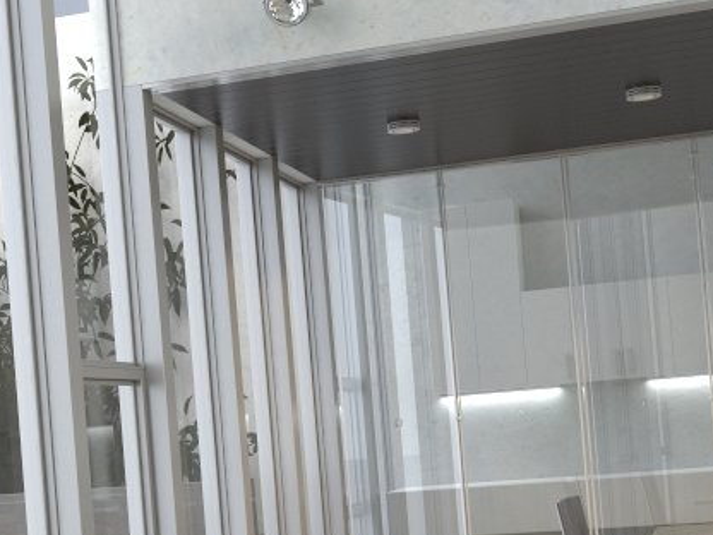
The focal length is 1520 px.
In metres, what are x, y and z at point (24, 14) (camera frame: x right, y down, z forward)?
(-1.10, -0.83, 5.06)

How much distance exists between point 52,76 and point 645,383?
13.6 ft

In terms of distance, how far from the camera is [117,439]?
5566 millimetres

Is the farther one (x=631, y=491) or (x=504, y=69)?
(x=631, y=491)

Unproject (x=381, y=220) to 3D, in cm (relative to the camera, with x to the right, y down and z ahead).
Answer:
(13, -25, 851)

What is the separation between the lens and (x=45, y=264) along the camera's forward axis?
4.97 meters

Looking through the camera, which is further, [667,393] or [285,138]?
[667,393]

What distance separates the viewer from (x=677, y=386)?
8.06m

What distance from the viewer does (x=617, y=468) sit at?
26.6 feet

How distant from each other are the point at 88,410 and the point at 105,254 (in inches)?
25.5

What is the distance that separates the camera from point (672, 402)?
8.07m

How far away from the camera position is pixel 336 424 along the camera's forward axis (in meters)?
8.46

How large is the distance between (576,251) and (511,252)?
13.5 inches

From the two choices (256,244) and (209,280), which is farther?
(256,244)

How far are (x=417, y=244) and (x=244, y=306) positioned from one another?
55.8 inches

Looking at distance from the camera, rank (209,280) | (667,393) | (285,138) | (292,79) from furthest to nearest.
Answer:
(667,393) → (285,138) → (209,280) → (292,79)

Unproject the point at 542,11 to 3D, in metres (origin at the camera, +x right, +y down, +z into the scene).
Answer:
(0.65, -0.90, 5.61)

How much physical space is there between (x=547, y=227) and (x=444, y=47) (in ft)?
8.96

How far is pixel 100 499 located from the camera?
534 centimetres

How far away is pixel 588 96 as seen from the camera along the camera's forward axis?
274 inches

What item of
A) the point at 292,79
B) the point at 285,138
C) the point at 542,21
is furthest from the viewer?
the point at 285,138

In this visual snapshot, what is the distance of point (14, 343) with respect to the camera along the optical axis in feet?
15.8

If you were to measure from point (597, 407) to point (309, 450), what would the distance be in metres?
1.56
